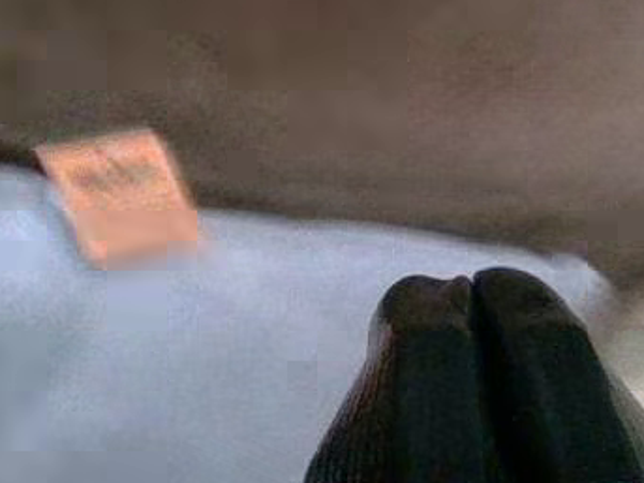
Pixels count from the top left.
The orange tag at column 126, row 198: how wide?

Around 4.0 cm, I'd say.

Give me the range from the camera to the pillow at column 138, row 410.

Around 27.1 cm.

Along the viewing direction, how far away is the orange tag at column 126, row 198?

27.7 cm, roughly.

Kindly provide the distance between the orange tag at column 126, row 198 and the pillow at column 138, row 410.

Estimated: 7.6 cm.

